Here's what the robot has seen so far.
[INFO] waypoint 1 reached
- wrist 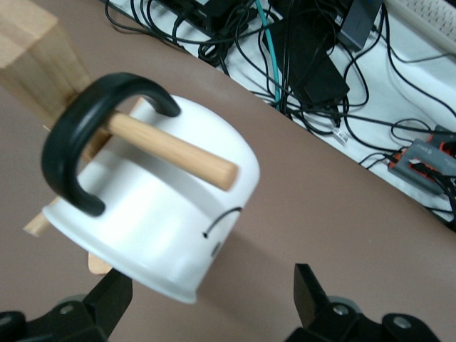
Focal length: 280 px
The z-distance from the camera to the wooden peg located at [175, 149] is 9.2 cm.
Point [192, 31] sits 51.5 cm from the camera.
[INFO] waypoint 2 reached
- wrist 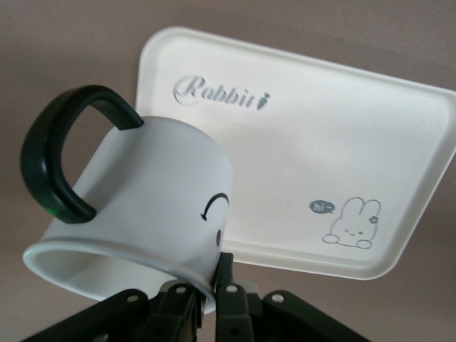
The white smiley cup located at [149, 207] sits 12.7 cm from the camera.
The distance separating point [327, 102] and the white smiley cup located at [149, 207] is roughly 20.0 cm.
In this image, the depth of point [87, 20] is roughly 23.1 cm.
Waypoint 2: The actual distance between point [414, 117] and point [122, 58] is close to 27.8 cm.
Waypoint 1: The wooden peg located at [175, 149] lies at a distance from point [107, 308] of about 8.3 cm.
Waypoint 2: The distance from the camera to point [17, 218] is 29.8 cm.
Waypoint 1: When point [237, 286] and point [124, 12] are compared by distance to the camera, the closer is point [237, 286].
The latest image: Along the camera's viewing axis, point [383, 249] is 32.0 cm out.
